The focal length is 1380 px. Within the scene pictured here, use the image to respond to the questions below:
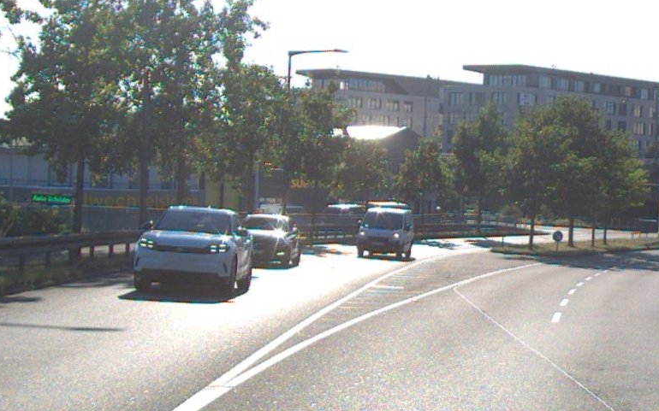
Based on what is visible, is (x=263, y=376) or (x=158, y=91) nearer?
(x=263, y=376)

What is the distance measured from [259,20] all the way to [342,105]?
25.3 metres

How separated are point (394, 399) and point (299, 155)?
5945cm

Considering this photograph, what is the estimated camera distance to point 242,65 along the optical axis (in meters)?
47.2

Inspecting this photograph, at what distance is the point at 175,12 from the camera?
155 ft

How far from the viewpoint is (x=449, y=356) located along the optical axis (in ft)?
54.7

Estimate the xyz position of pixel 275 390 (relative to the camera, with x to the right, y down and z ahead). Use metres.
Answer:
(-0.48, 1.59, 12.56)

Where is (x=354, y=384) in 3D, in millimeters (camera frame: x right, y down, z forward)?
(238, 1632, 13243)

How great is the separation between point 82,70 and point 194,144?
52.7 ft

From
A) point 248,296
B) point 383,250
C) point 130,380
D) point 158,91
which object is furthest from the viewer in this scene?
point 383,250

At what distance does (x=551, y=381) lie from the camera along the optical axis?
46.8 feet

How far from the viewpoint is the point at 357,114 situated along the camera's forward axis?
72.4 metres

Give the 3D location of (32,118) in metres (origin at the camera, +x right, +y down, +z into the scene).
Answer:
(-6.63, -1.88, 32.61)

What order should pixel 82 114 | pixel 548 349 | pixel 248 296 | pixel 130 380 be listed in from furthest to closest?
pixel 82 114 > pixel 248 296 > pixel 548 349 > pixel 130 380

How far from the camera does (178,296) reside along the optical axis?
26.3 meters

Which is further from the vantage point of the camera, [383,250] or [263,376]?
[383,250]

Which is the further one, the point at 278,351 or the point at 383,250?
the point at 383,250

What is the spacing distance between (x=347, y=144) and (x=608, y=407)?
5909 cm

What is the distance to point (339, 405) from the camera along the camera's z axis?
11.7 metres

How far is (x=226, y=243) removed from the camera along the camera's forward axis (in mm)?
27350

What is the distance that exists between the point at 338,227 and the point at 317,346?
188 ft

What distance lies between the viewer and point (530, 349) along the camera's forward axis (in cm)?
1808

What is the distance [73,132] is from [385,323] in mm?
12891
